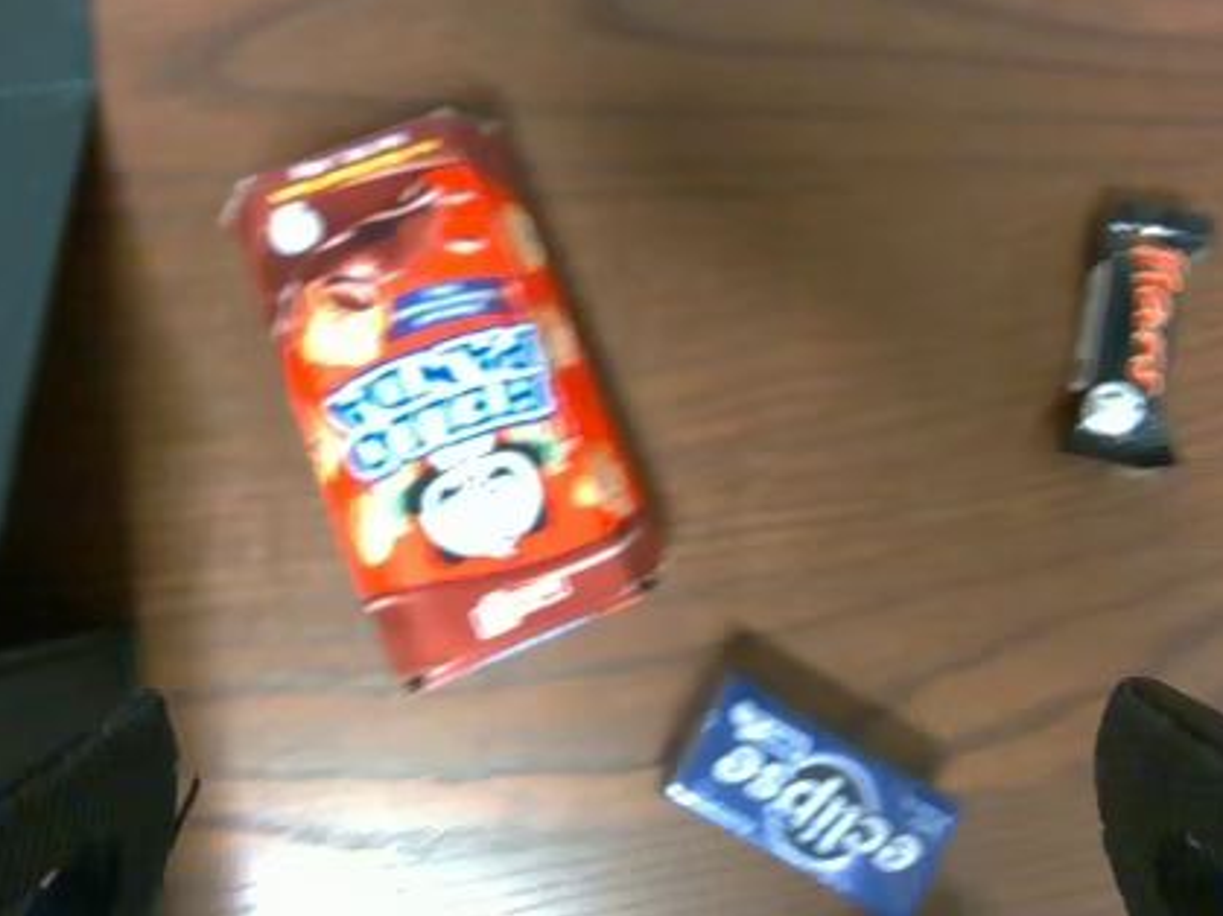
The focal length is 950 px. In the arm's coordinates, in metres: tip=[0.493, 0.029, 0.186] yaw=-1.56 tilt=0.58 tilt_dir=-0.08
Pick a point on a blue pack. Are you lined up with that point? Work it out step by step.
Blue pack: at (815, 800)
Going straight down, the gripper lands at: (587, 623)
Error right in the image ≈ 0.064 m
Error up in the image ≈ -0.047 m
Image right, in the arm's axes = (cos(yaw), sin(yaw)) = (cos(-1.56), sin(-1.56)) = (0.011, -1.000)
Image up, in the arm's axes = (-sin(yaw), cos(yaw)) = (1.000, 0.011)
Move = error right × image right + error up × image up = 0.064 × (0.011, -1.000) + (-0.047) × (1.000, 0.011) = (-0.046, -0.065) m
Target = tip + move = (0.493, 0.029) + (-0.046, -0.065) = (0.447, -0.036) m
Distance to move = √((-0.046)² + (-0.065)²) = 0.080 m
Lined up (within 0.02 m)? 0.080 ≥ 0.02, so no
